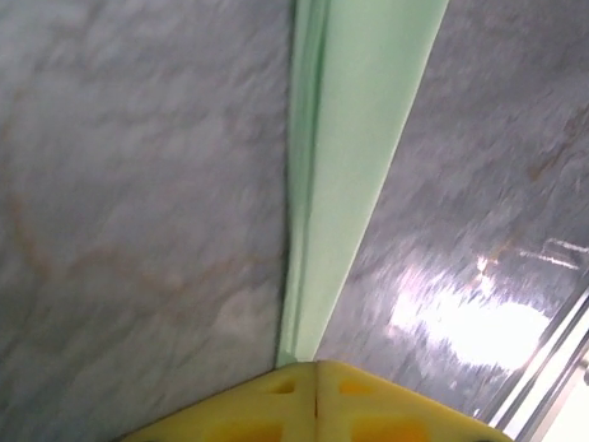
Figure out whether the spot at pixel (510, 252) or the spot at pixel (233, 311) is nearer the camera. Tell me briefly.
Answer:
The spot at pixel (233, 311).
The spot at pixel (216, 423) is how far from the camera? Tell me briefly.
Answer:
Close to 0.07 m.
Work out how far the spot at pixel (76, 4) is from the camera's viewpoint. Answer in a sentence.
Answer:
I'd estimate 0.05 m.
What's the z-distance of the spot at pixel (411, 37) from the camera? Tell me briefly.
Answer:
Depth: 0.09 m.
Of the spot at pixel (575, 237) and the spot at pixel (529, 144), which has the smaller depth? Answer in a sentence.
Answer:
That would be the spot at pixel (529, 144).
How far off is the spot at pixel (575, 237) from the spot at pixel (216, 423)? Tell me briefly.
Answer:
Approximately 0.18 m.
